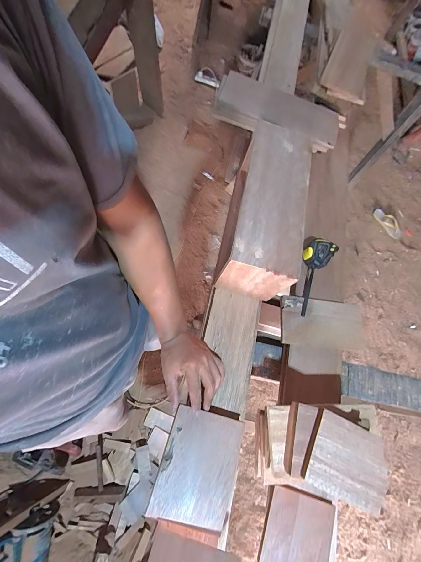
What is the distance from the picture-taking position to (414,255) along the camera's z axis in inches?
61.71

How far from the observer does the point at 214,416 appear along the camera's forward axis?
45.8 cm

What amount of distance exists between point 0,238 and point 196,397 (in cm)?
37.8

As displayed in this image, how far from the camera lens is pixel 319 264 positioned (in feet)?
1.991

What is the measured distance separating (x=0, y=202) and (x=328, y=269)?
637mm

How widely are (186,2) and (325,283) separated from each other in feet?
8.382

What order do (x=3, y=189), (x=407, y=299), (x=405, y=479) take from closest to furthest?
1. (x=3, y=189)
2. (x=405, y=479)
3. (x=407, y=299)

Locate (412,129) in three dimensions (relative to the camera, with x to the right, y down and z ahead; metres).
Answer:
(1.231, -0.910, 1.586)

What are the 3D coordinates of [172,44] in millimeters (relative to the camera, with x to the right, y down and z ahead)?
(-309, -1923, 2133)

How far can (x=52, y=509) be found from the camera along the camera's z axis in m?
0.926

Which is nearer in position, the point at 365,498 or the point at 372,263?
the point at 365,498

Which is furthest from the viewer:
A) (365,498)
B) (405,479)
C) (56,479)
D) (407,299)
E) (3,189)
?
(407,299)

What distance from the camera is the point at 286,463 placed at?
15.29 inches

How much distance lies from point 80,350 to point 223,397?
32.3 cm

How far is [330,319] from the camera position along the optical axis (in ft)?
1.928

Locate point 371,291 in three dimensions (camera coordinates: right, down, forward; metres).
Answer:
(0.955, 0.068, 1.500)

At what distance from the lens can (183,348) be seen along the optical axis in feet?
1.476

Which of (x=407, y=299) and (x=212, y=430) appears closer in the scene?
(x=212, y=430)

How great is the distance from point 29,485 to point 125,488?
0.375 metres

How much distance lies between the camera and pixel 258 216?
47.3 cm

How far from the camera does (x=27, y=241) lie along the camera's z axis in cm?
16.9

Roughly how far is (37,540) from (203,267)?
4.172 ft

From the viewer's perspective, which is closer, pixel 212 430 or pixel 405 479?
pixel 212 430
